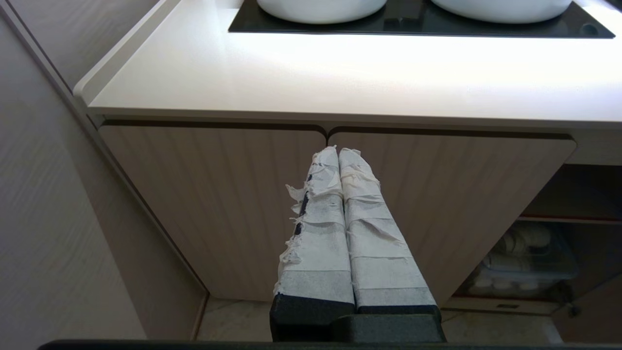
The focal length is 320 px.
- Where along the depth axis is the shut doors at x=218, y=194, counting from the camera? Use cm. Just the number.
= 70.0
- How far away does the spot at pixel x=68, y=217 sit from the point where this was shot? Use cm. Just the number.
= 59.6
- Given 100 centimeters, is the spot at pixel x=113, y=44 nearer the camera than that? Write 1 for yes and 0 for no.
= 1
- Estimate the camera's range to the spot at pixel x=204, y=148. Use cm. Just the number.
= 58.8
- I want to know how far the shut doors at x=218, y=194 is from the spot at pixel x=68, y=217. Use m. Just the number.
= 0.280
